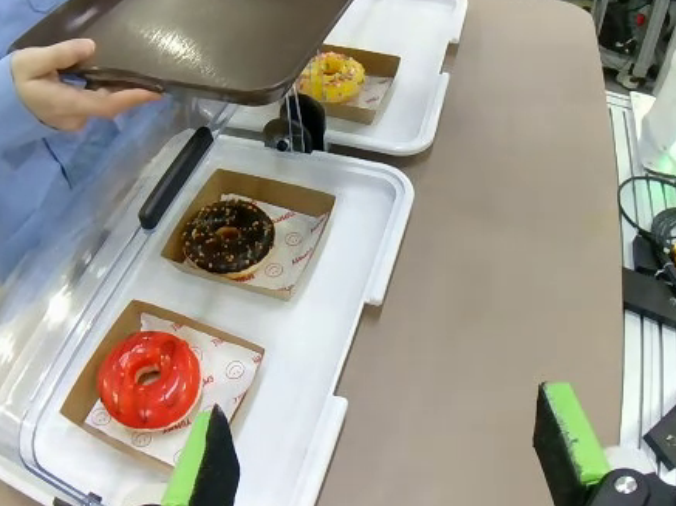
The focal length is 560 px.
What is the range offset of the point at (99, 452) behind the point at (34, 375)? 142 millimetres
Compare the depth of the point at (537, 23) and the tray at (211, 13); which is closer to the camera? The tray at (211, 13)
Let me know whether the point at (127, 76) is farther from the camera than 900 millimetres. No
Say which is more distant from the camera: the point at (303, 217) or the point at (19, 441). The point at (303, 217)
what depth is the point at (133, 76) at 410 millimetres
dist the tray at (211, 13) to the point at (19, 441)? 399 millimetres
How far is the point at (34, 375) from the point at (127, 76)? 245 millimetres
